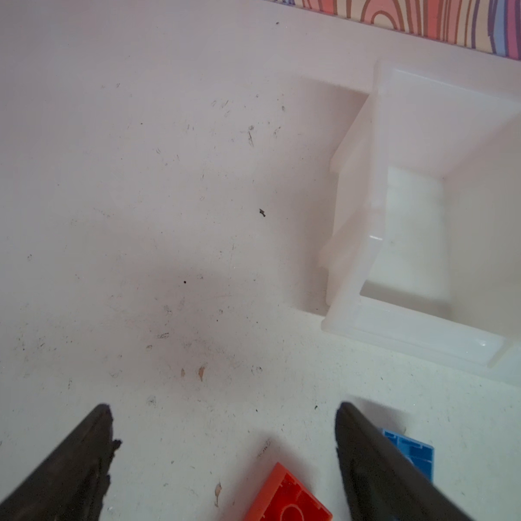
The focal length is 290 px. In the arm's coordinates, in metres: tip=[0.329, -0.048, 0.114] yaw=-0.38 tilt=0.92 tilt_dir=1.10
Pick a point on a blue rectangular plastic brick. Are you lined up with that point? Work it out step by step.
Blue rectangular plastic brick: pixel (413, 449)
Spot straight below the gripper: (202, 414)
Error right in the picture ≈ 0.125 m
Error up in the picture ≈ -0.018 m
Picture right, in the arm's axes = (cos(yaw), sin(yaw)) = (cos(-0.38), sin(-0.38)) = (0.929, -0.371)
Picture up, in the arm's axes = (-sin(yaw), cos(yaw)) = (0.371, 0.929)
Move = error right × picture right + error up × picture up = 0.125 × (0.929, -0.371) + (-0.018) × (0.371, 0.929) = (0.109, -0.063) m
Goal = tip + move = (0.329, -0.048) + (0.109, -0.063) = (0.438, -0.111) m
Distance to move = √(0.109² + (-0.063)²) = 0.126 m
Lined up (within 0.02 m)? 0.126 ≥ 0.02, so no
